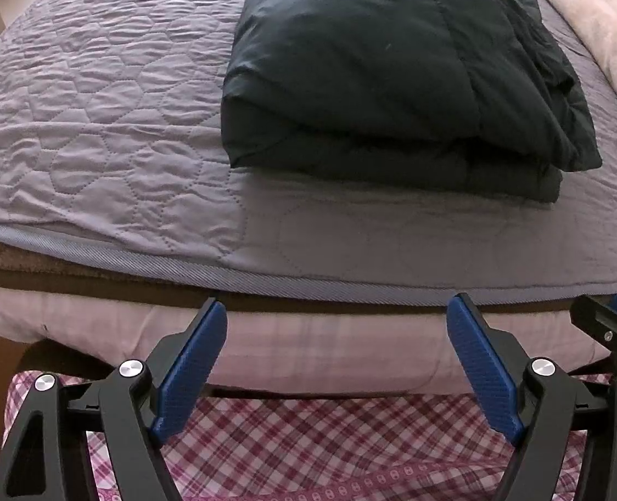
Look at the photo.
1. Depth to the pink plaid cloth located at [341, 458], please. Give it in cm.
It's roughly 21.5 cm from the lens.
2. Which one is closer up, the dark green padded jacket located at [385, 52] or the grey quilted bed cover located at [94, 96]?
The dark green padded jacket is the nearer one.
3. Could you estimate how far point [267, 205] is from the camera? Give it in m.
The camera is 0.206 m from point [267, 205].
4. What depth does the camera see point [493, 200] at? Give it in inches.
Estimated at 9.0 in.
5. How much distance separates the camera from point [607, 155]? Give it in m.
Roughly 0.287 m from the viewpoint.
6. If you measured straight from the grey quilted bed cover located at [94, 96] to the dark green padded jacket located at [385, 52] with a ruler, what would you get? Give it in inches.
About 9.4 in apart.
